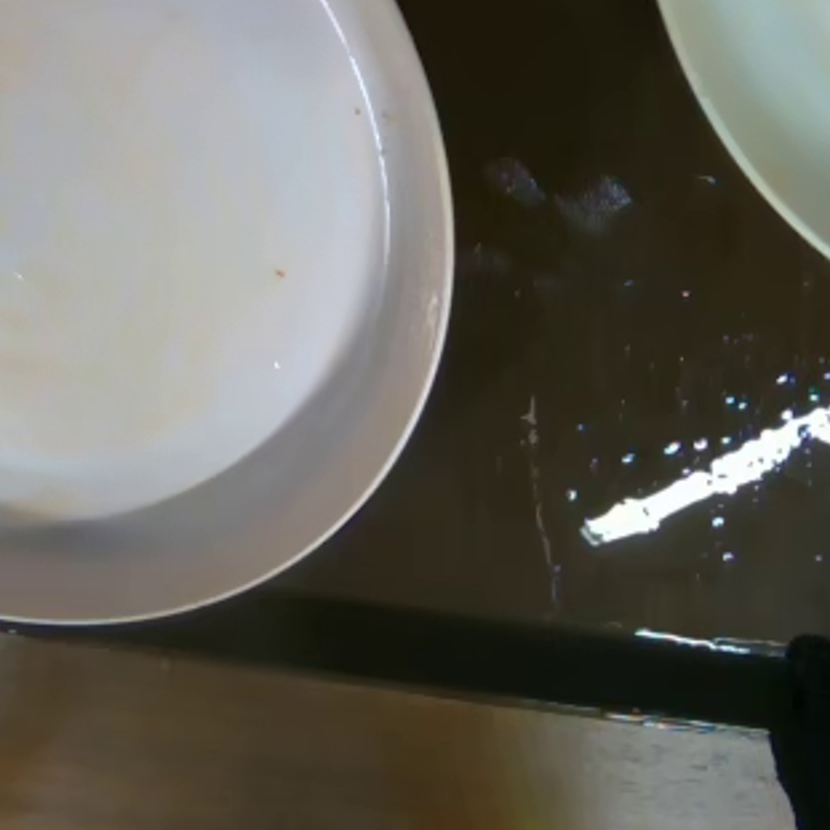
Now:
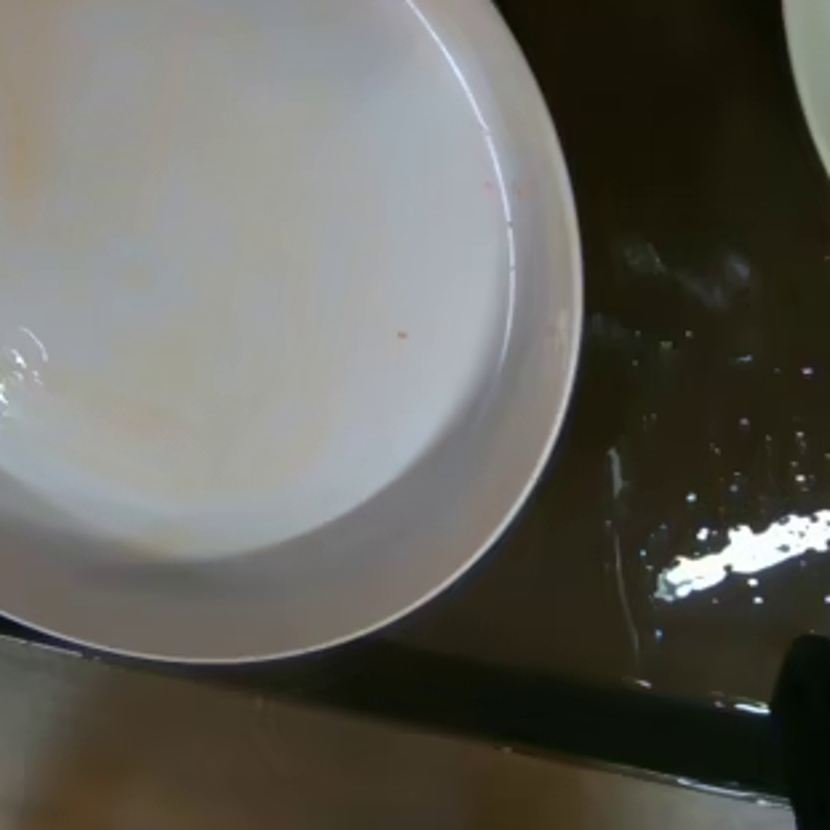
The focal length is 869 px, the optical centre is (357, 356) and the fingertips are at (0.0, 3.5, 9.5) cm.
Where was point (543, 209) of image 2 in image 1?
[411, 133]
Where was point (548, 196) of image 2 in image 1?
[415, 118]
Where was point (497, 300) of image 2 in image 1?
[373, 232]
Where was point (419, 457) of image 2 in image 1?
[307, 399]
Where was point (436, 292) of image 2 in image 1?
[311, 226]
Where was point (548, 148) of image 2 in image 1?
[410, 65]
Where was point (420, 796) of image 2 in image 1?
[336, 745]
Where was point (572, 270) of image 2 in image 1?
[441, 196]
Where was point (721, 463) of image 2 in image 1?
[608, 391]
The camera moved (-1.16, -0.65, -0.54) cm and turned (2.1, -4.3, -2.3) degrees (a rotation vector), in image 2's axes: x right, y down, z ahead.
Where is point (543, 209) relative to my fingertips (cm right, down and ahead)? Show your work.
Match in image 1: (411, 133)
Lens distortion: small
Corrected for the turn = (411, 133) rotated by (-2.1, 4.3, 2.3) degrees = (484, 169)
Parallax in x = 484 - 543 = -59 px
Pixels from centre = 484 - 357 = 127 px
Depth = (focal length × move right - pixels from centre × move ahead) / parallax = (869 × (-1.16) - 127 × (-0.54)) / (-59) = (-1008.04 - (-68.58)) / (-59) = -939.46 / (-59) = 15.9 cm
Right of the camera = (x - centre x) × depth / focal length = (543 - 357) × 15.9 / 869 = 3.4 cm
Down from the camera = (y - centre y) × depth / focal length = (209 - 356) × 15.9 / 869 = -2.7 cm
Offset = (right, down, depth) - fingertips = (3.4, -2.7, 15.9) - (0.0, 3.5, 9.5) = (3.4, -6.2, 6.4) cm
If I closed now, would that point be between the fingertips? no
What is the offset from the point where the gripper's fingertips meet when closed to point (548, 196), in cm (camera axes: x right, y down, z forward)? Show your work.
Match in image 1: (415, 118)
Lens distortion: small
Corrected for the turn = (415, 118) rotated by (-2.1, 4.3, 2.3) degrees = (489, 154)
Parallax in x = 489 - 548 = -59 px
Pixels from centre = 489 - 357 = 132 px
Depth = (focal length × move right - pixels from centre × move ahead) / parallax = (869 × (-1.16) - 132 × (-0.54)) / (-59) = (-1008.04 - (-71.28)) / (-59) = -936.76 / (-59) = 15.9 cm
Right of the camera = (x - centre x) × depth / focal length = (548 - 357) × 15.9 / 869 = 3.5 cm
Down from the camera = (y - centre y) × depth / focal length = (196 - 356) × 15.9 / 869 = -2.9 cm
Offset = (right, down, depth) - fingertips = (3.5, -2.9, 15.9) - (0.0, 3.5, 9.5) = (3.5, -6.4, 6.4) cm
If I closed now, would that point be between the fingertips? no
